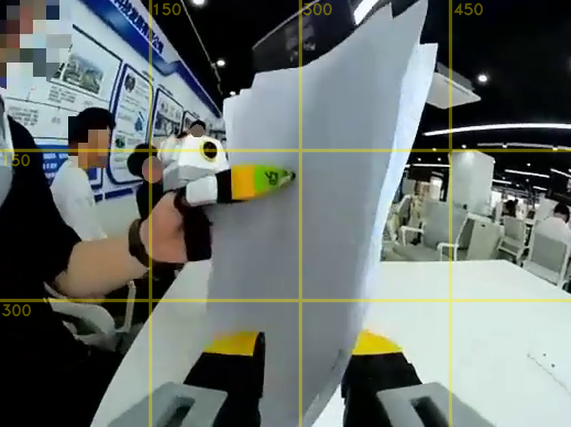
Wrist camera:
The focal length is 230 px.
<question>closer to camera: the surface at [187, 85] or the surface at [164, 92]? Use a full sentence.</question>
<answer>When the surface at [187, 85] and the surface at [164, 92] are compared by distance to the camera, the closer is the surface at [164, 92].</answer>
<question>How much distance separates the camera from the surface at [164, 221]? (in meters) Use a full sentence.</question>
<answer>Seen from the camera, the surface at [164, 221] lies at a depth of 0.25 m.</answer>
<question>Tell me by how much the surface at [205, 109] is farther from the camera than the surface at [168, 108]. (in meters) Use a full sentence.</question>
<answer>The distance from the camera to the surface at [205, 109] exceeds that to the surface at [168, 108] by 1.56 m.</answer>
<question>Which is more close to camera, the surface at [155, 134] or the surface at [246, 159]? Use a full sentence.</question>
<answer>In this photo, of the surface at [155, 134] and the surface at [246, 159], the one closer to the camera is the surface at [246, 159].</answer>
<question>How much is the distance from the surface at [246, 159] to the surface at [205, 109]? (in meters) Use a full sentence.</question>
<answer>The actual distance between the surface at [246, 159] and the surface at [205, 109] is close to 4.58 m.</answer>
